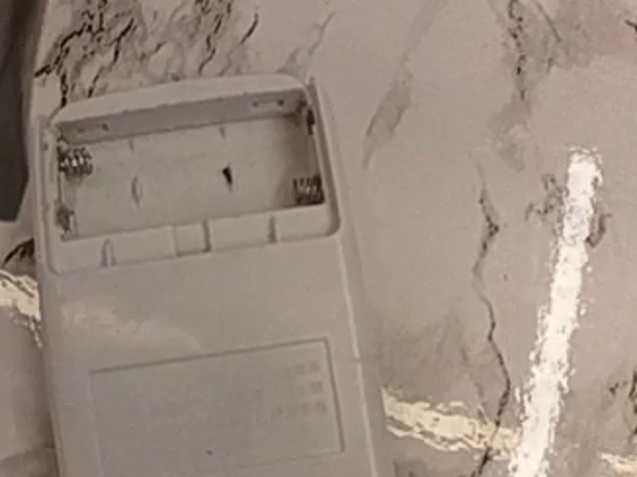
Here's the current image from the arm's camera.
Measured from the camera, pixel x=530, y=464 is 118 mm away.
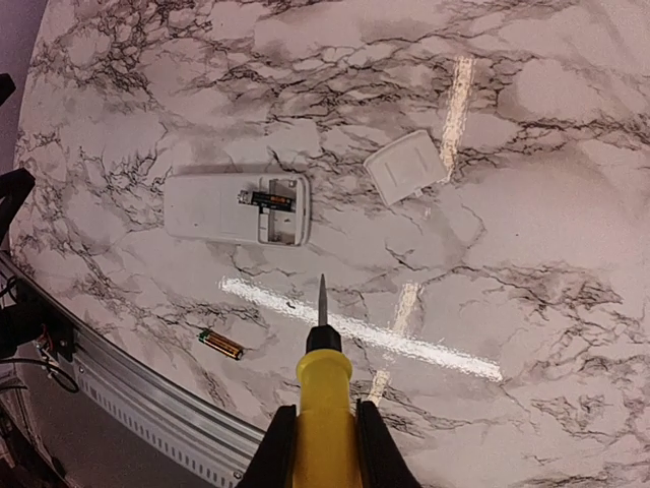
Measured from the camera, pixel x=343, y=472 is 69 mm away.
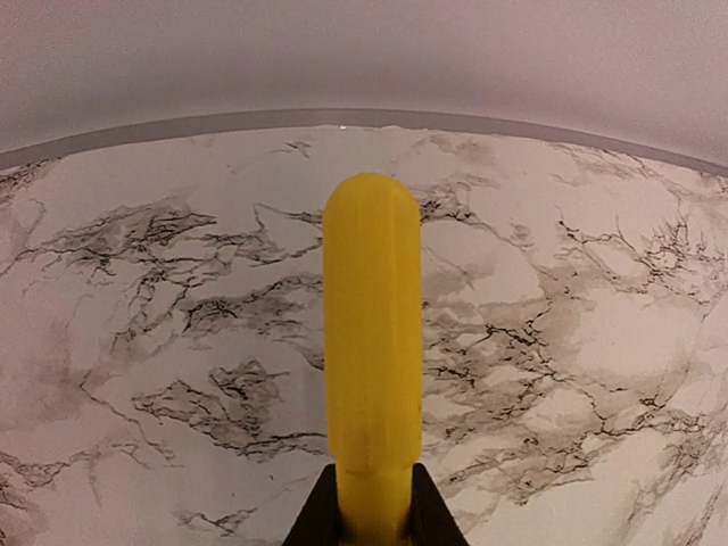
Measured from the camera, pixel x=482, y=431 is 165 mm away.
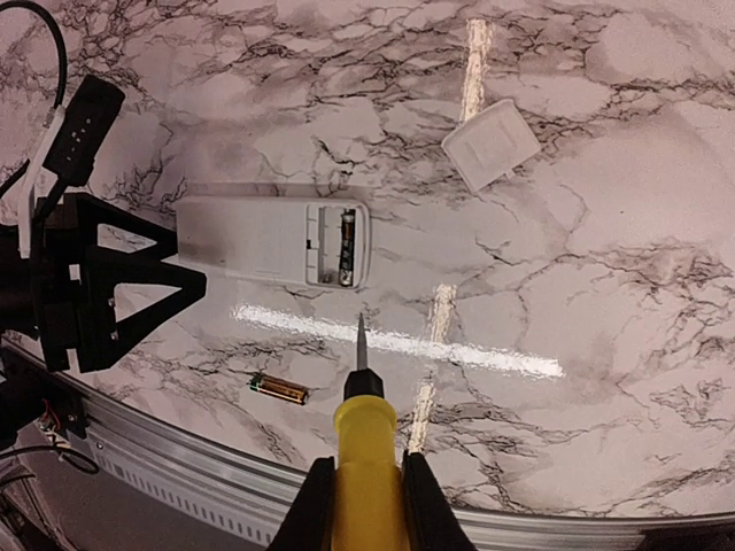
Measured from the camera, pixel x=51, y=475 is 452 mm away.
